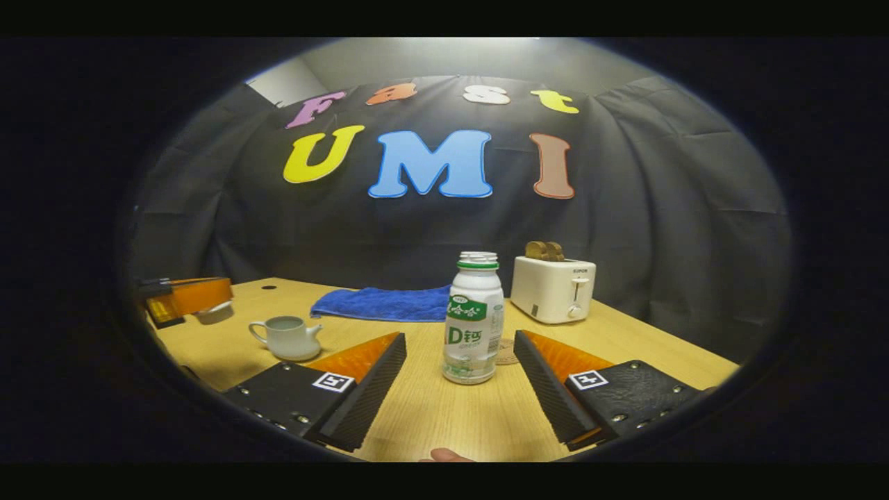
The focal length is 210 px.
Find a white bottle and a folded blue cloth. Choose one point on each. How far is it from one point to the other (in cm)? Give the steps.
White bottle: at (472, 320), depth ≈ 19.9 cm
Folded blue cloth: at (379, 304), depth ≈ 45.1 cm
Offset across the image ≈ 17.8 cm
Depth offset = 45.1 - 19.9 = 25.2 cm
Total distance = √(offset across the image² + depth offset²) = √(17.8² + 25.2²) = 30.9 cm
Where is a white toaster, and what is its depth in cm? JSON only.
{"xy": [553, 288], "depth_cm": 39.4}
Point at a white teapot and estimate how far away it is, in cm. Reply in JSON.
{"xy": [288, 337], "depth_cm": 19.6}
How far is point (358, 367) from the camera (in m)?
0.093
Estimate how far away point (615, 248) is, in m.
0.573
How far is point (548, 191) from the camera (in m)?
0.571
